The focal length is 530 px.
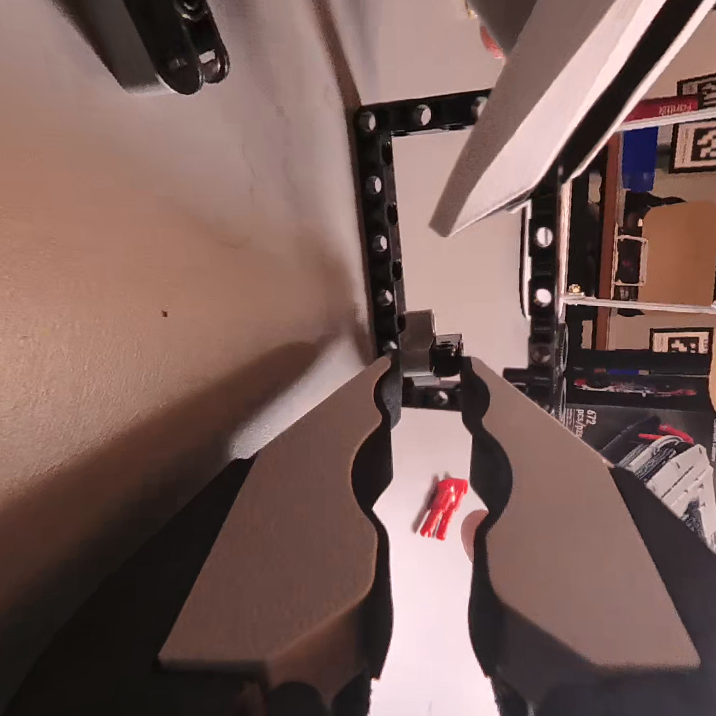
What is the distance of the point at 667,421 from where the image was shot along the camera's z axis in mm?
530

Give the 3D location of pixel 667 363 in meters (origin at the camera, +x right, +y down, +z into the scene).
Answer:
(0.427, 0.010, 0.671)

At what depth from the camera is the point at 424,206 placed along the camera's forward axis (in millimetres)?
204

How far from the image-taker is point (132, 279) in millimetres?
94

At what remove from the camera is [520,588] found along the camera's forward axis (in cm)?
6.7

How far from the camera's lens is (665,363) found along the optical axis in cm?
67.2

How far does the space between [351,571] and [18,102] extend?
7.6cm

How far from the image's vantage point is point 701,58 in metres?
2.540

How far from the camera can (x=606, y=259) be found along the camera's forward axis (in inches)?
60.07

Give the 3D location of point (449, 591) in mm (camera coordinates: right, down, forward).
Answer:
(47, 118, 251)

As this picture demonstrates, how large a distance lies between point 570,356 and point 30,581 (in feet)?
2.317

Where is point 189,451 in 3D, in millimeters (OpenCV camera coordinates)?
(-31, 18, 105)

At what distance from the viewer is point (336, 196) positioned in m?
0.149

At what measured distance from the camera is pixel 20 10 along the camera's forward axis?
0.080 meters
